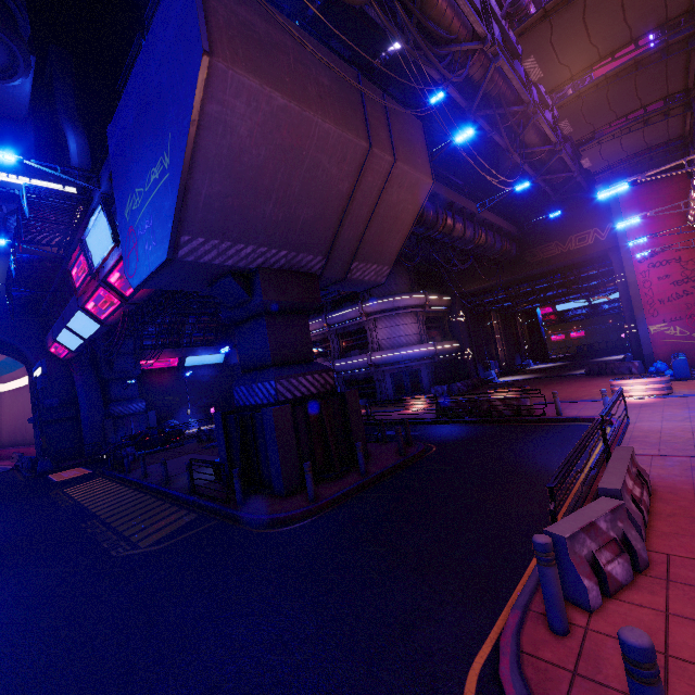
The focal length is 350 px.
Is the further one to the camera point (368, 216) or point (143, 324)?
point (143, 324)

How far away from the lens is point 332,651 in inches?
183

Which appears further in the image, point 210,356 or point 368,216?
point 210,356

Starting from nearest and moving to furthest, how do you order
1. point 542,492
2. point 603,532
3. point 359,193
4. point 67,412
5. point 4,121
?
1. point 603,532
2. point 542,492
3. point 359,193
4. point 67,412
5. point 4,121

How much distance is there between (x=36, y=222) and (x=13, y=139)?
3614cm

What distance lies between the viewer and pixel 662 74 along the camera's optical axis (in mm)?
13242

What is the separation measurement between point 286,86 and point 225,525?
1207 centimetres

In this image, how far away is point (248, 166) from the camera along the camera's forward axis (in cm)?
967

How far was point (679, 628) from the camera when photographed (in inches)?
154

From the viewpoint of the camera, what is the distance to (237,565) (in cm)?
732

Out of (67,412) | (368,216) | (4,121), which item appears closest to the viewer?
(368,216)

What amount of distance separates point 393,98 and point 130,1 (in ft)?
232

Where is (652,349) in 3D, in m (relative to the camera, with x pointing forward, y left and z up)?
(23.05, -20.20, -0.11)

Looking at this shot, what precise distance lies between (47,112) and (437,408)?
61325 mm

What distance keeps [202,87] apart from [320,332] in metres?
27.9

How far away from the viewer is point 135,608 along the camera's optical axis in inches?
251

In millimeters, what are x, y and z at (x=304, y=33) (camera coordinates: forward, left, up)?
(10297, 1271, 9315)

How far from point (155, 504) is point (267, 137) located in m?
12.8

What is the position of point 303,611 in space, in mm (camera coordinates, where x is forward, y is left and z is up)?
(5512, 698, -4194)

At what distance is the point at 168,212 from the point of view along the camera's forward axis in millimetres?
9359

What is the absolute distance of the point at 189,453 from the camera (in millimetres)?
21703

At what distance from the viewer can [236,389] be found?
13.4 m

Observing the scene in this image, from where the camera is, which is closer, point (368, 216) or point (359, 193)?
point (359, 193)
